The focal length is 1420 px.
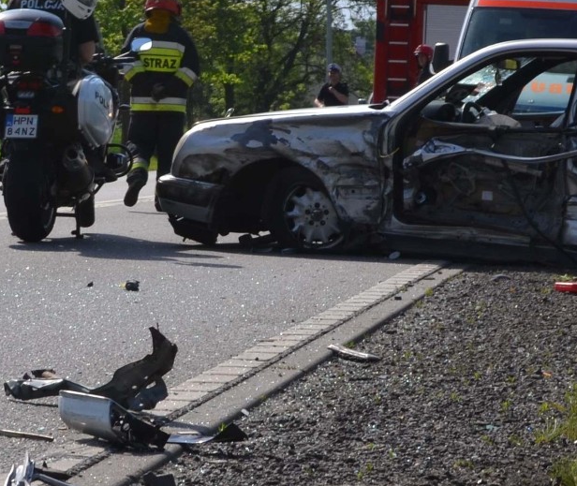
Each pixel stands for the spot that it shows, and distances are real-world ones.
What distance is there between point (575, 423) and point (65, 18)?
686cm

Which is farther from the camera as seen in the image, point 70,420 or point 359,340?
point 359,340

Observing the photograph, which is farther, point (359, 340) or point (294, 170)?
point (294, 170)

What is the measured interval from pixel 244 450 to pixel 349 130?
555 centimetres

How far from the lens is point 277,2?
70.6 meters

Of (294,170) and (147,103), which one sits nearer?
(294,170)

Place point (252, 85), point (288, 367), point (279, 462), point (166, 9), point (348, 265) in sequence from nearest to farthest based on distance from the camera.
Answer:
point (279, 462)
point (288, 367)
point (348, 265)
point (166, 9)
point (252, 85)

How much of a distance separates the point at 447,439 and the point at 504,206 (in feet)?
16.5

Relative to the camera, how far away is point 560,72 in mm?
9618

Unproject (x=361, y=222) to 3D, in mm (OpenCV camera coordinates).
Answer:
(505, -143, 9853)

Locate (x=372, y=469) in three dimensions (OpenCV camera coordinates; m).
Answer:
(0.25, 0.67, 4.21)

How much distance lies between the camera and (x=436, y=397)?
5.23 metres

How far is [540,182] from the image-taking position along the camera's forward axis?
366 inches

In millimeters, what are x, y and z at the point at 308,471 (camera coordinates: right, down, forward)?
(60, 674, 4189)

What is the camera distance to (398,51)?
62.3 ft

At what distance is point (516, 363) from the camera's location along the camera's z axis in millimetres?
5894

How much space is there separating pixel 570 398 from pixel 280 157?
17.1 feet

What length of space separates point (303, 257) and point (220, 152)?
0.99m

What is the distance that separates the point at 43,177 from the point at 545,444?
20.7 ft

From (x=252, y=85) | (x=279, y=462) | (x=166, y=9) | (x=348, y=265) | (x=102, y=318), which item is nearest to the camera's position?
(x=279, y=462)

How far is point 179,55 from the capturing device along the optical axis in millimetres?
13047

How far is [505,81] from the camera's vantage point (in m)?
9.92

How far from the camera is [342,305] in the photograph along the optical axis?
761 centimetres
